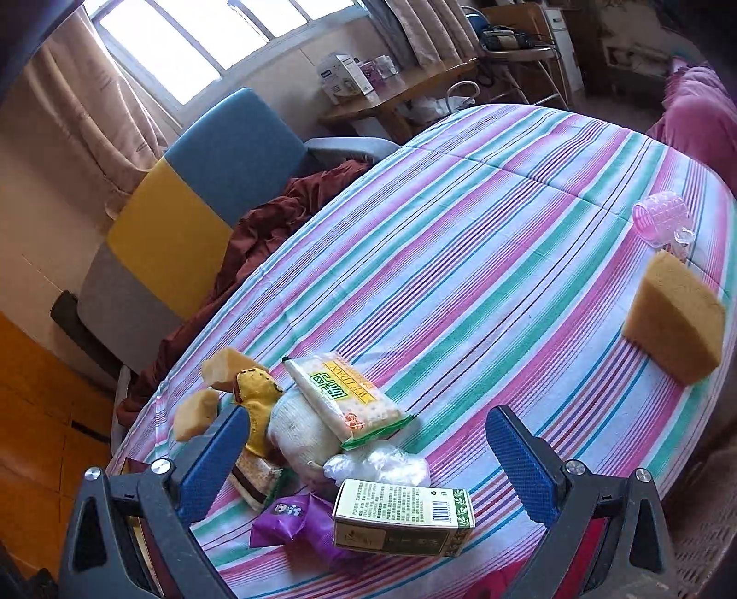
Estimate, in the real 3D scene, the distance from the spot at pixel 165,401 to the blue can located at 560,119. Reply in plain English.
No blue can in view, so I can't say.
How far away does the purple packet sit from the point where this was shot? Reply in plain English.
Looks like 151 mm.
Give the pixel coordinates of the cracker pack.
346,396
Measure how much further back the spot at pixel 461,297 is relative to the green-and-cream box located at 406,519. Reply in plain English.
by 126 mm
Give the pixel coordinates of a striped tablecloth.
484,240
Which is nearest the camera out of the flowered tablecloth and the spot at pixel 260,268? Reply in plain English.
I can't find the flowered tablecloth in this picture.
